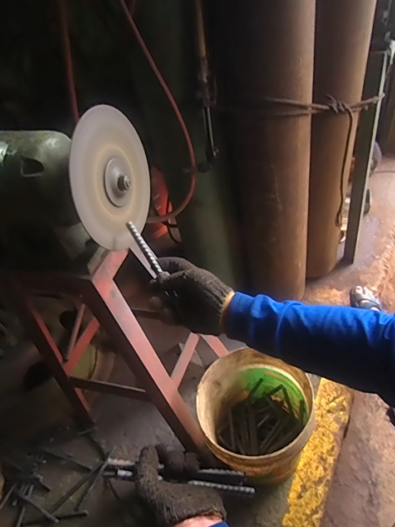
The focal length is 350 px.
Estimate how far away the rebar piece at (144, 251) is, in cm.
58.6
